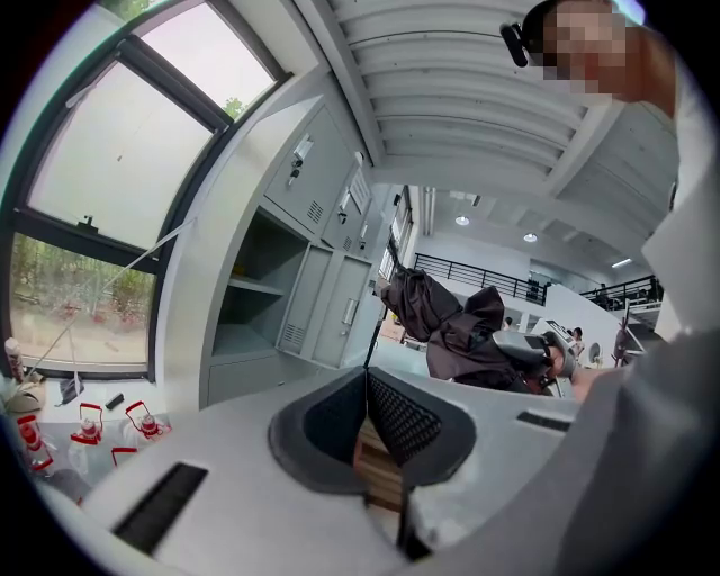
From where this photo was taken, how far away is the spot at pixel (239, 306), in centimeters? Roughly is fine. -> 70
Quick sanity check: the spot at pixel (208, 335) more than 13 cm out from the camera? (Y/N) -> Y
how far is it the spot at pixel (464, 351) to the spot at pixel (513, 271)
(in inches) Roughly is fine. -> 303
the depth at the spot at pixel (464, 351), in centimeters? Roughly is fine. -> 16
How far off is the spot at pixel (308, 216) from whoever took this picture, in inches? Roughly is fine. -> 22
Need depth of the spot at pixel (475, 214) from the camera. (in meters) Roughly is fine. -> 4.98
